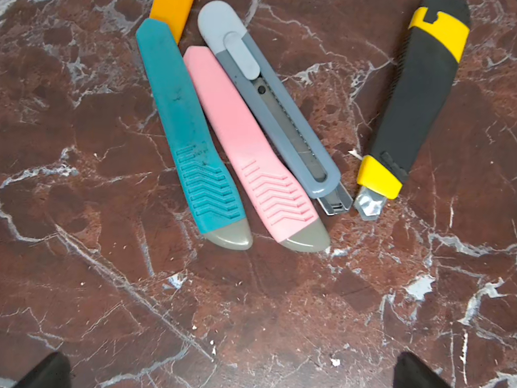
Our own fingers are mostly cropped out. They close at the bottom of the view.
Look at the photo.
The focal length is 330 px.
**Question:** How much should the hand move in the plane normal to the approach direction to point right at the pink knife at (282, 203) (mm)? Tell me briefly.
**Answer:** It's 32 millimeters right and 25 millimeters down.

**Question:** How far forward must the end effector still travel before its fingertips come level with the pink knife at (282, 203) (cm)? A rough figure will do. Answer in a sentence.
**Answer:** The remaining forward travel before the fingers are even with the pink knife at (282, 203) is 13 centimeters.

